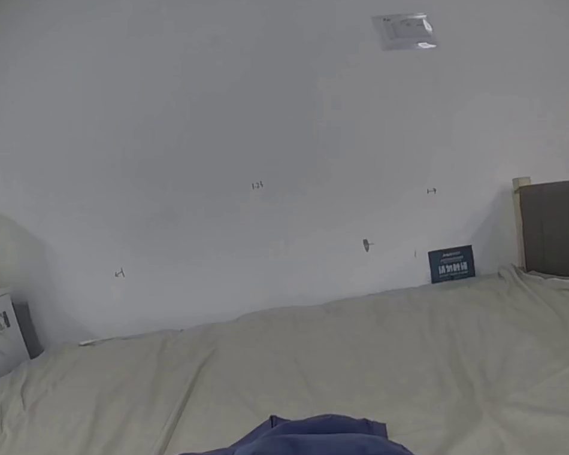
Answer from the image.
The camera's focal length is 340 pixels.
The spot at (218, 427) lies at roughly 0.451 metres from the camera.
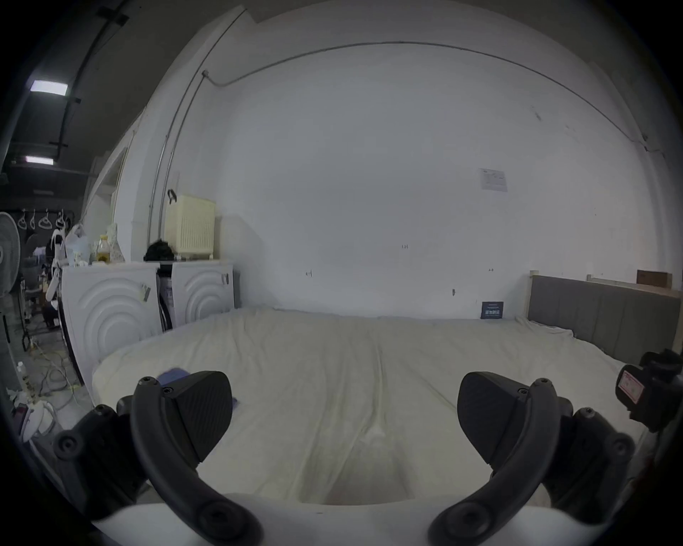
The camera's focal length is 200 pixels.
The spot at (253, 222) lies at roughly 1.498 metres from the camera.
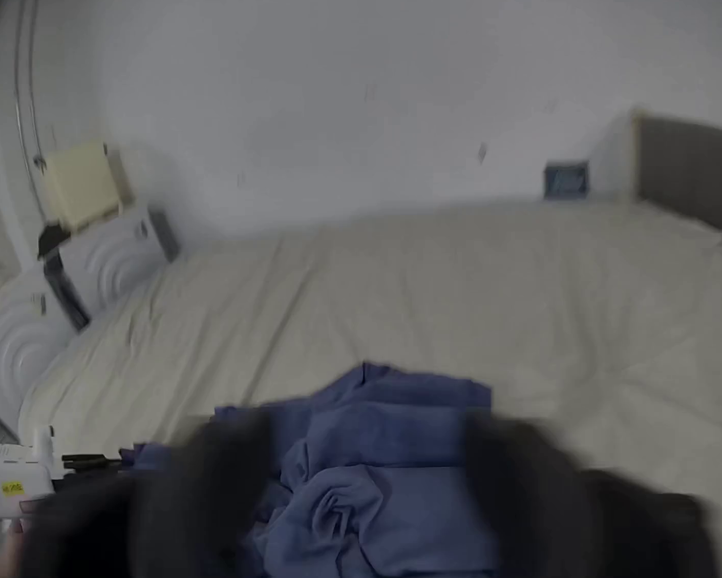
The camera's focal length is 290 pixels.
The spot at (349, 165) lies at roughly 1.013 metres from the camera.
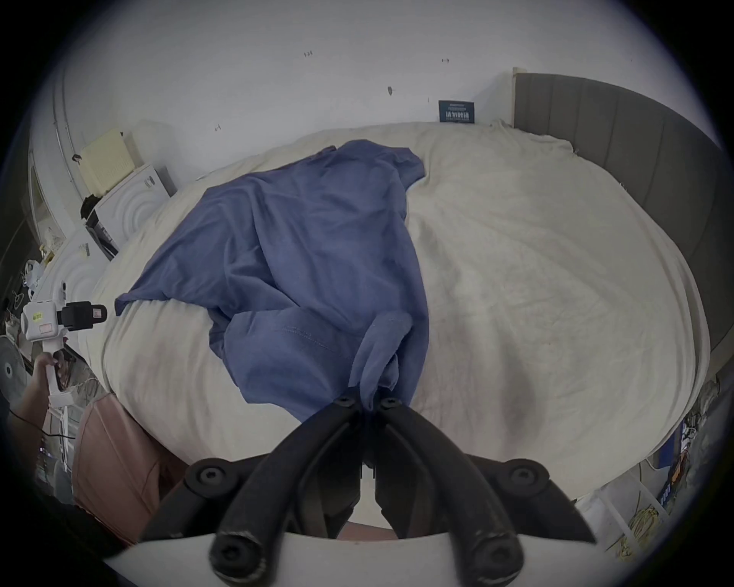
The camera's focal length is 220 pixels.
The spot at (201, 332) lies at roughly 0.201 metres from the camera.
